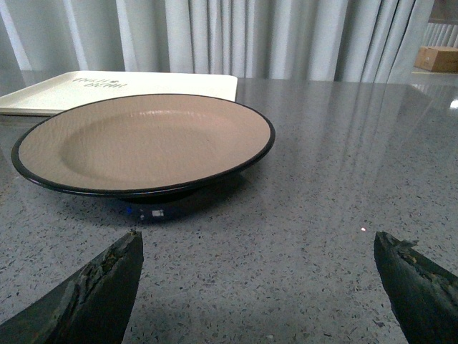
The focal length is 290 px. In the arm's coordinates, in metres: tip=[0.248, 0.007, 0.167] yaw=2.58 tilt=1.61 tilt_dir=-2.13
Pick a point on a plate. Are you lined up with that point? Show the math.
Plate: pixel (147, 145)
Going straight down, the gripper lands: below the picture
Error right in the picture ~ -0.095 m
Error up in the picture ~ 0.200 m
Picture right, in the arm's axes = (cos(yaw), sin(yaw)) = (cos(2.58), sin(2.58)) = (-0.846, 0.533)
Picture up, in the arm's axes = (-sin(yaw), cos(yaw)) = (-0.533, -0.846)
Move = error right * picture right + error up * picture up = -0.095 * (-0.846, 0.533) + 0.200 * (-0.533, -0.846) = (-0.026, -0.220) m
Target = tip + move = (0.248, 0.007) + (-0.026, -0.220) = (0.222, -0.213) m
Distance to move = sqrt((-0.026)**2 + (-0.220)**2) = 0.222 m
Lined up (within 0.02 m)? 0.222 >= 0.02, so no
